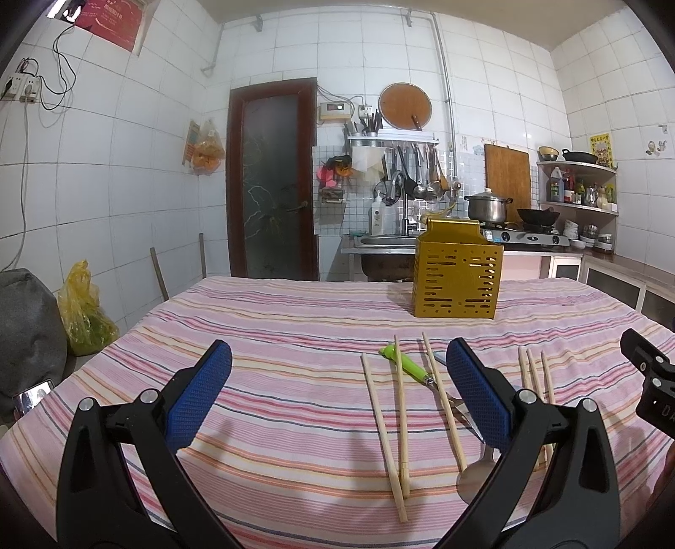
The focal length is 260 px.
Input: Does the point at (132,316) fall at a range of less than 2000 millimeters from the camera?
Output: yes
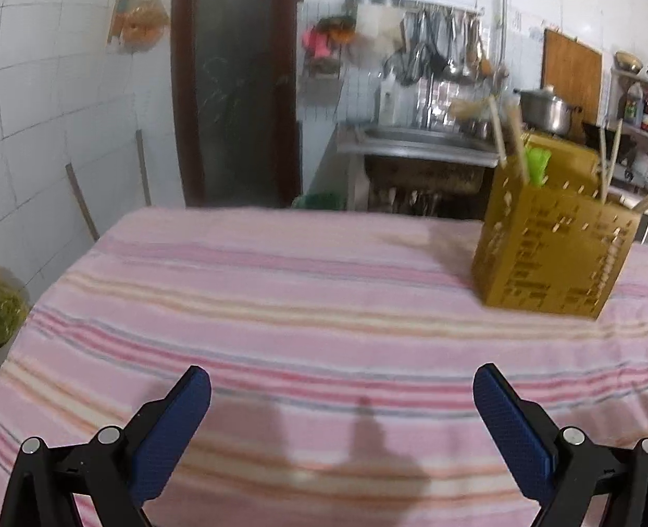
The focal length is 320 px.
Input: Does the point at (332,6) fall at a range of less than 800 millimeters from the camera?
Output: no
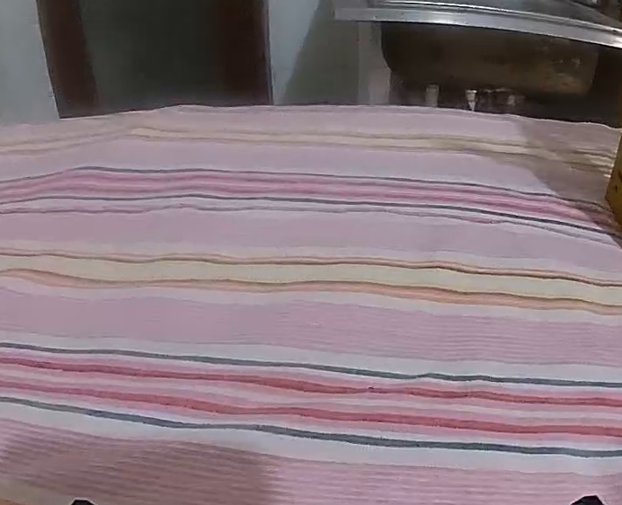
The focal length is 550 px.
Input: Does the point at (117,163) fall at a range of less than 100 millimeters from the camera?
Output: no
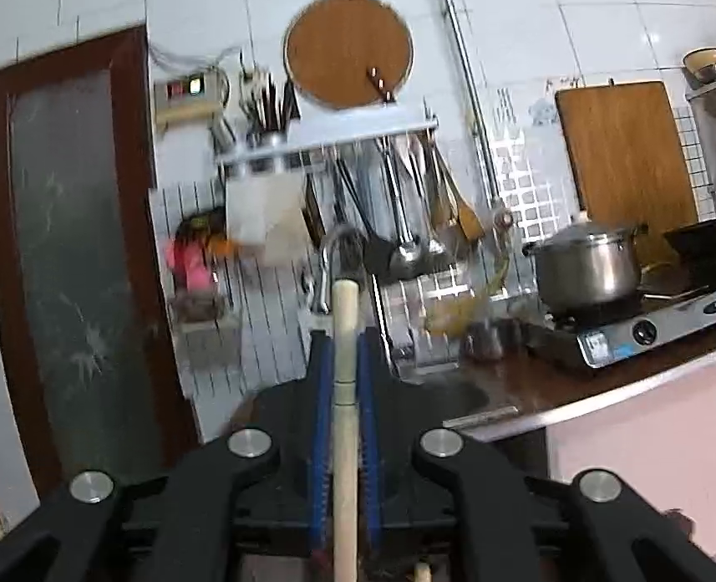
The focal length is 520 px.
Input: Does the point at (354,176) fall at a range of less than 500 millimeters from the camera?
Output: no
